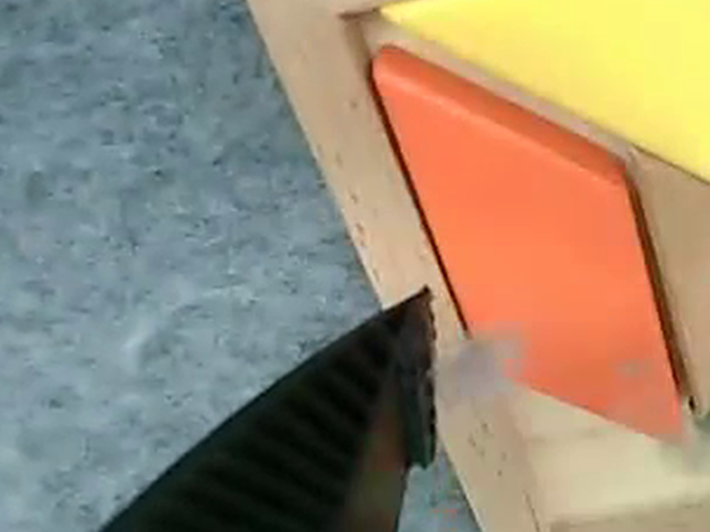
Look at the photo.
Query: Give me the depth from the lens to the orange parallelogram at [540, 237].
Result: Somewhere near 13.5 cm.
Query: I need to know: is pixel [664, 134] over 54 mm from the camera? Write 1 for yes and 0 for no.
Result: 1
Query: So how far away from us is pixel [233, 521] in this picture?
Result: Around 9.7 cm.
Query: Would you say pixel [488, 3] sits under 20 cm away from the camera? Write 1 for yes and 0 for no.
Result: 1
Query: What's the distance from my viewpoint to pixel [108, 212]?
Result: Maybe 15.1 cm.
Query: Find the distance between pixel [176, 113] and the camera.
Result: Depth: 14.0 cm.
